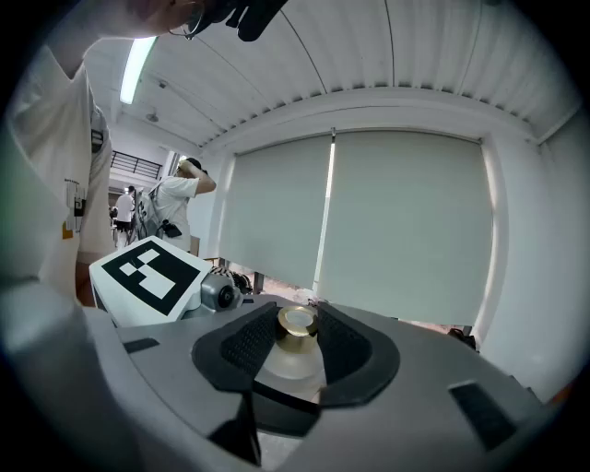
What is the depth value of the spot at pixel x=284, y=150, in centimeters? 184.0 cm
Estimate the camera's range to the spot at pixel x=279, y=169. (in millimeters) 1848 mm
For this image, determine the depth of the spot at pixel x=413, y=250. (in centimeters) 105.9 cm
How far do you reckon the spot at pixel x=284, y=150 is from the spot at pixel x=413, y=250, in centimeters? 200.3 cm
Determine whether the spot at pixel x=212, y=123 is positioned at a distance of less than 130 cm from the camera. No
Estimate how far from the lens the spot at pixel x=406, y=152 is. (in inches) 43.7 in
